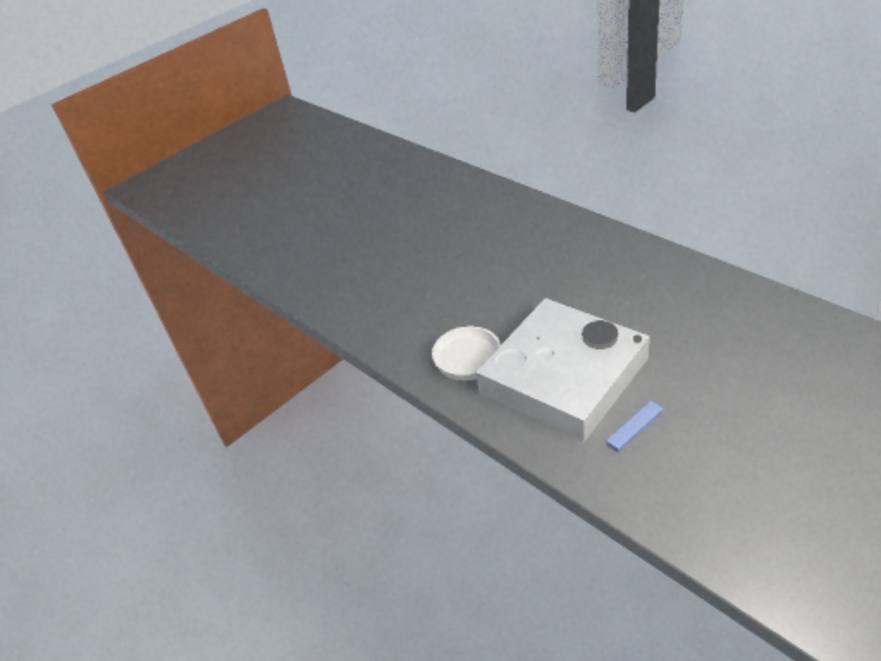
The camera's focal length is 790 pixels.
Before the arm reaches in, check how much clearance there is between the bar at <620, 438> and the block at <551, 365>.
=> Around 2.9 centimeters.
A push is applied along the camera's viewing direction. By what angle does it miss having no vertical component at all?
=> Around 42 degrees.
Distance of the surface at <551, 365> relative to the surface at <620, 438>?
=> Around 14.5 centimeters.
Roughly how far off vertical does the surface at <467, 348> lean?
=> Around 90 degrees.
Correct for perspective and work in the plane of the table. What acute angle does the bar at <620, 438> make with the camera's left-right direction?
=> Around 41 degrees.
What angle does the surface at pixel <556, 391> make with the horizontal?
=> Around 0 degrees.
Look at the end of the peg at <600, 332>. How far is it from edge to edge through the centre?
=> Around 5.3 centimeters.
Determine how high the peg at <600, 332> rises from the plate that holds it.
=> Around 1.0 centimeters.
